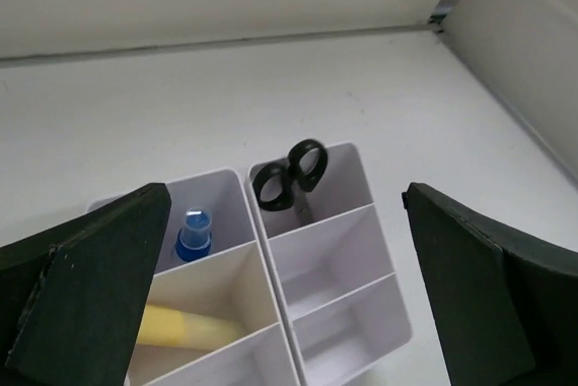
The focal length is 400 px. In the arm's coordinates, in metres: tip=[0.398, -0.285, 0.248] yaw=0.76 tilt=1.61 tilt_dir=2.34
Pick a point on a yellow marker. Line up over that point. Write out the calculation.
Yellow marker: pixel (165, 327)
Where the gripper would land: (223, 338)
Gap right in the image: about -0.040 m
Gap up in the image: about -0.006 m, ignoring height (the point only appears above the landing spot because of the viewpoint)
Image right, in the arm's axes = (cos(yaw), sin(yaw)) = (cos(0.76), sin(0.76)) = (0.725, 0.689)
Image up, in the arm's axes = (-sin(yaw), cos(yaw)) = (-0.689, 0.725)
Move = gap right * image right + gap up * image up = -0.040 * (0.725, 0.689) + (-0.006) * (-0.689, 0.725) = (-0.025, -0.032) m
Goal = tip + move = (0.398, -0.285) + (-0.025, -0.032) = (0.373, -0.317) m
Distance to move = sqrt((-0.025)^2 + (-0.032)^2) = 0.041 m
Lined up to begin with (within 0.02 m)? 0.041 >= 0.02, so no
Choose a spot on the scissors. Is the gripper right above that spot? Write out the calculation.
Scissors: pixel (287, 172)
Where the gripper would land: (223, 338)
Gap right in the image: about 0.022 m
Gap up in the image: about 0.085 m
Image right, in the arm's axes = (cos(yaw), sin(yaw)) = (cos(0.76), sin(0.76)) = (0.725, 0.689)
Image up, in the arm's axes = (-sin(yaw), cos(yaw)) = (-0.689, 0.725)
Move = gap right * image right + gap up * image up = 0.022 * (0.725, 0.689) + 0.085 * (-0.689, 0.725) = (-0.043, 0.077) m
Goal = tip + move = (0.398, -0.285) + (-0.043, 0.077) = (0.355, -0.208) m
Distance to move = sqrt((-0.043)^2 + 0.077^2) = 0.088 m
Lined up (within 0.02 m)? 0.088 >= 0.02, so no
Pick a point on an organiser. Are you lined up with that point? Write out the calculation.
Organiser: pixel (331, 264)
Where the gripper would land: (223, 338)
Gap right in the image: about 0.094 m
Gap up in the image: about 0.080 m
Image right, in the arm's axes = (cos(yaw), sin(yaw)) = (cos(0.76), sin(0.76)) = (0.725, 0.689)
Image up, in the arm's axes = (-sin(yaw), cos(yaw)) = (-0.689, 0.725)
Move = gap right * image right + gap up * image up = 0.094 * (0.725, 0.689) + 0.080 * (-0.689, 0.725) = (0.013, 0.123) m
Goal = tip + move = (0.398, -0.285) + (0.013, 0.123) = (0.411, -0.162) m
Distance to move = sqrt(0.013^2 + 0.123^2) = 0.124 m
Lined up (within 0.02 m)? 0.124 >= 0.02, so no
